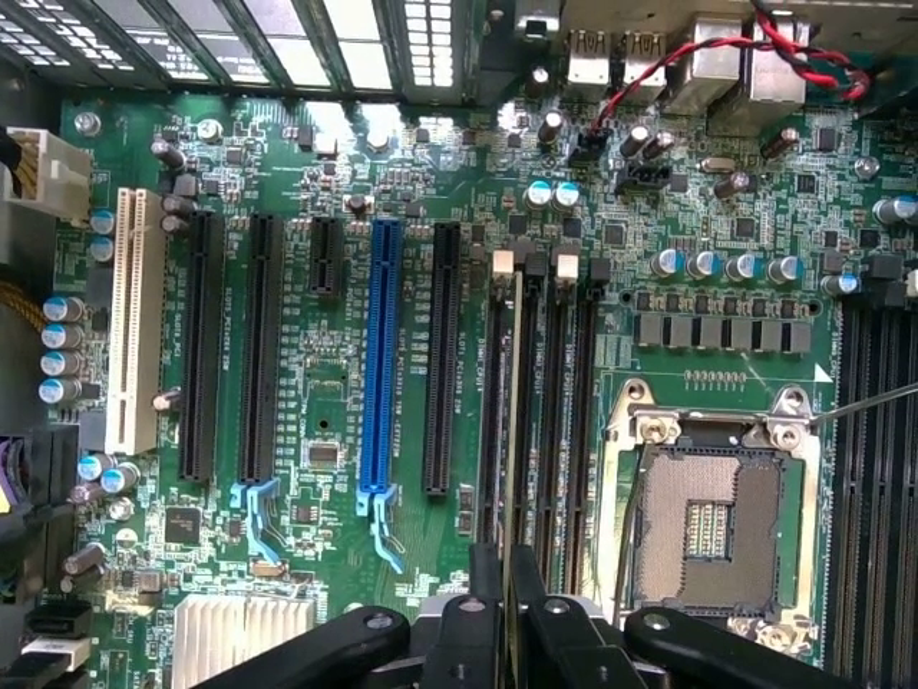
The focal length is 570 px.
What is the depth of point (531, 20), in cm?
16.9
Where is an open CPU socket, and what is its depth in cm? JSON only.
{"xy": [717, 524], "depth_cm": 19.5}
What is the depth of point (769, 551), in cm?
19.6
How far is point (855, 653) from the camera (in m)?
0.196
